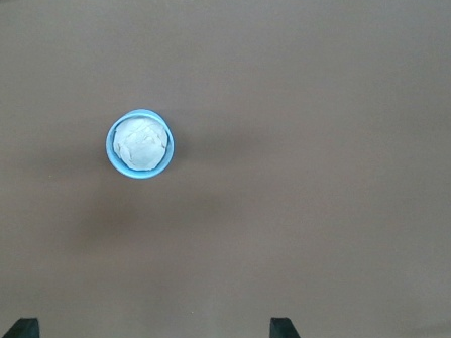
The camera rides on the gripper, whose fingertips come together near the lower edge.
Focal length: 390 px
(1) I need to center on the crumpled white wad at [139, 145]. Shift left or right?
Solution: left
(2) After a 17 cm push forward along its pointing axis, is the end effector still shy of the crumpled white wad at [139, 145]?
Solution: yes
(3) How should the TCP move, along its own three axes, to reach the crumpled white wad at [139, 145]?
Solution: 4.2 cm left, 7.5 cm up, 33.8 cm forward
